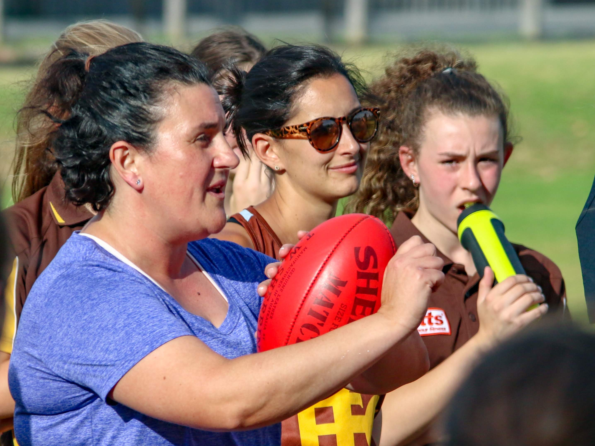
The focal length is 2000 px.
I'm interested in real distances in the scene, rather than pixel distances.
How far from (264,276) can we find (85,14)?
46.5 m

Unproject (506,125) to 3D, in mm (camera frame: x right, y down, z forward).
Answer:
(834, -388, 8003)

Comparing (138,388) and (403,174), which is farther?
(403,174)

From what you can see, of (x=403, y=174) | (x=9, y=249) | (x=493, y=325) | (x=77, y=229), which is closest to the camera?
(x=9, y=249)

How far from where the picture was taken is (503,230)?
614cm

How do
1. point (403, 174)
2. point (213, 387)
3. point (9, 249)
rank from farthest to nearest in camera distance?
point (403, 174) → point (213, 387) → point (9, 249)

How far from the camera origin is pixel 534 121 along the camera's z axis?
3776cm

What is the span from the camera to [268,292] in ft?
19.7

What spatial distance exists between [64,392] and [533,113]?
33510mm

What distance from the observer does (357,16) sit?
50.9m

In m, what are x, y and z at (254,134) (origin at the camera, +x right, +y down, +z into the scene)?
(-0.17, -0.35, 7.80)

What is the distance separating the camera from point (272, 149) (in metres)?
7.68

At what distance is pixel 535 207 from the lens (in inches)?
1223

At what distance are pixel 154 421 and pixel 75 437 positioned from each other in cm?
22

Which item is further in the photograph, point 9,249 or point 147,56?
point 147,56

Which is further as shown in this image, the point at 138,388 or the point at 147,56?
the point at 147,56

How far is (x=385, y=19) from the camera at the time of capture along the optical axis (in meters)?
52.9

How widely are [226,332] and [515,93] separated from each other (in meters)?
33.5

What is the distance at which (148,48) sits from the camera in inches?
225

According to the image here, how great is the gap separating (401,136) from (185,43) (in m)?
33.2

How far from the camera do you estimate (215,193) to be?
562 cm

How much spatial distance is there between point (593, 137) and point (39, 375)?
108 ft

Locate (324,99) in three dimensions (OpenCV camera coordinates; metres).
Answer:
(0.10, -0.47, 7.56)
